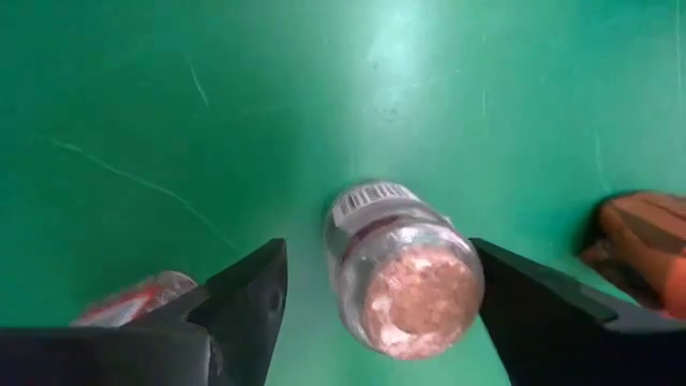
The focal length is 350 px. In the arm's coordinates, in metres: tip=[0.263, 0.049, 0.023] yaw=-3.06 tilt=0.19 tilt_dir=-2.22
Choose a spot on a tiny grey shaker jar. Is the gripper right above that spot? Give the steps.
Tiny grey shaker jar: at (413, 288)
Going straight down, the gripper lands at: (382, 254)
Offset right in the image: about 0.002 m
Offset up in the image: about 0.000 m
Image right, in the arm's axes = (cos(yaw), sin(yaw)) = (cos(-3.06), sin(-3.06)) = (-0.997, -0.082)
Image up, in the arm's axes = (-sin(yaw), cos(yaw)) = (0.082, -0.997)
Move = offset right * image right + offset up * image up = 0.002 * (-0.997, -0.082) + 0.000 * (0.082, -0.997) = (-0.002, 0.000) m
New position = tip + move = (0.263, 0.049) + (-0.002, 0.000) = (0.261, 0.049) m
Distance to move = sqrt((-0.002)^2 + 0.000^2) = 0.002 m
Lined up (within 0.02 m)? 0.002 < 0.02, so yes
